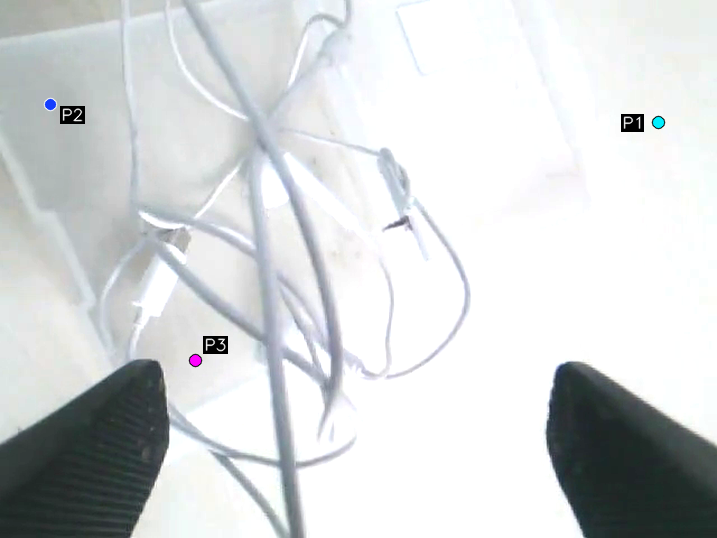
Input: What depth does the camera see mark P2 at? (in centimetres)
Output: I'd say 15.4 cm.
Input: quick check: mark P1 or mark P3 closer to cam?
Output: Mark P3, I think.
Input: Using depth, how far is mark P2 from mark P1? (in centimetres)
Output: I'd say 23.7 cm.
